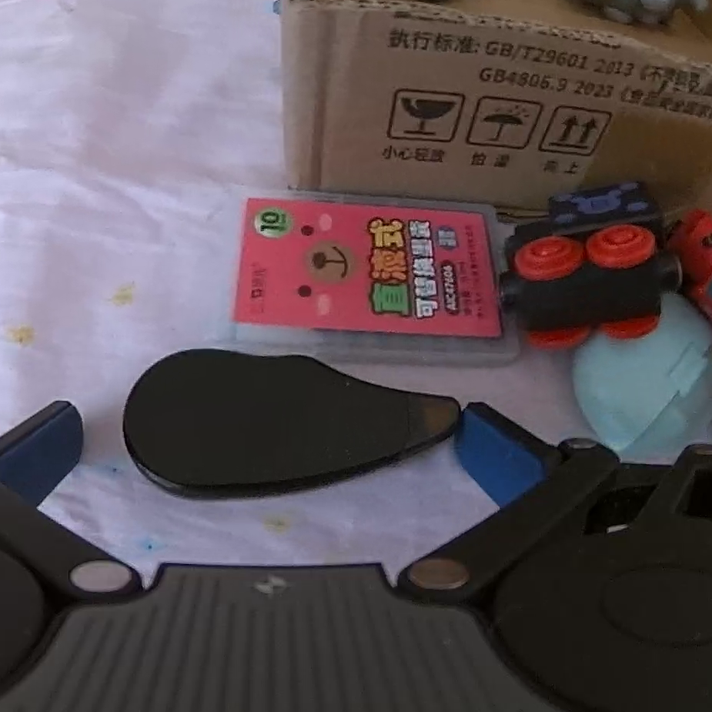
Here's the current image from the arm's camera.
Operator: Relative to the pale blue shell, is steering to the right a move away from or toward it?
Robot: Toward.
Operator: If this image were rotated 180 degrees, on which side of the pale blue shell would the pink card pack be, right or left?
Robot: Right.
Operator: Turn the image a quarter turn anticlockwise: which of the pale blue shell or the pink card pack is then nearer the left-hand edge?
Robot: The pink card pack.
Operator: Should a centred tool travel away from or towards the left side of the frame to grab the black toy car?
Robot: Away from.
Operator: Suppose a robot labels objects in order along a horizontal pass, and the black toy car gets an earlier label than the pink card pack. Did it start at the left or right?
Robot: Right.
